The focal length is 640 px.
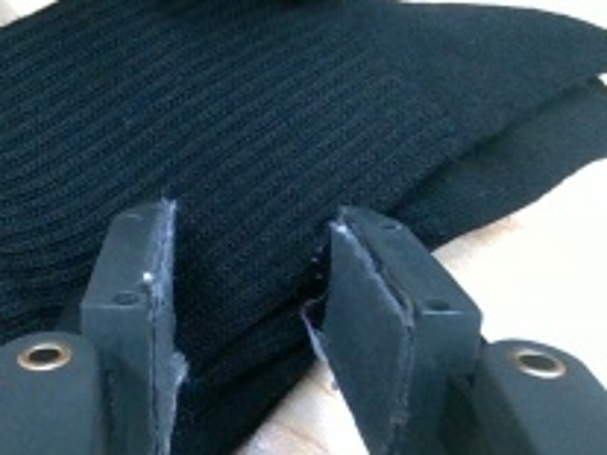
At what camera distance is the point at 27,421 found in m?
0.055

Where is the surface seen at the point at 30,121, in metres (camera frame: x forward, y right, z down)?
(0.105, -0.047, -0.018)

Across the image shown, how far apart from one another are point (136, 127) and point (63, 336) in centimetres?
5.3

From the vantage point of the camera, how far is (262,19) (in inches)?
5.19

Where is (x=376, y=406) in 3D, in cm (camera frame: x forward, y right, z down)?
(7.7, 0.8, 2.1)

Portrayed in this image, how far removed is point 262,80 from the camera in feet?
0.399

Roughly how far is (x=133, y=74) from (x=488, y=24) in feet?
0.250

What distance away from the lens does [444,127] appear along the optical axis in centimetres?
12.2

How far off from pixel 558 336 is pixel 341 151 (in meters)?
0.053

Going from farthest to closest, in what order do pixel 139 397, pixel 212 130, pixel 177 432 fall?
pixel 212 130 → pixel 177 432 → pixel 139 397

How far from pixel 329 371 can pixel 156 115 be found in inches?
2.09

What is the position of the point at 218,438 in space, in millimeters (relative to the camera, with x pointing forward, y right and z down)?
(93, -13, 31)

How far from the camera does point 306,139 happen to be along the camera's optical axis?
0.115 meters

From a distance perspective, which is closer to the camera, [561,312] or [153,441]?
[153,441]

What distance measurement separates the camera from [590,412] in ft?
0.208

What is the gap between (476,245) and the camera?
121mm

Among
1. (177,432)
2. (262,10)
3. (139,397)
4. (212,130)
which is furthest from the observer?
(262,10)

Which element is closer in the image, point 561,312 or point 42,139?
point 42,139

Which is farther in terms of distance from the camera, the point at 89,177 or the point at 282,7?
the point at 282,7

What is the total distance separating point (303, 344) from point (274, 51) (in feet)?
0.197

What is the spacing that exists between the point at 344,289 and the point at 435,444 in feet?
0.076

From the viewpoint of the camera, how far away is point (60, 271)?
9.4 centimetres

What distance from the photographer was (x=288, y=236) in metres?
0.104
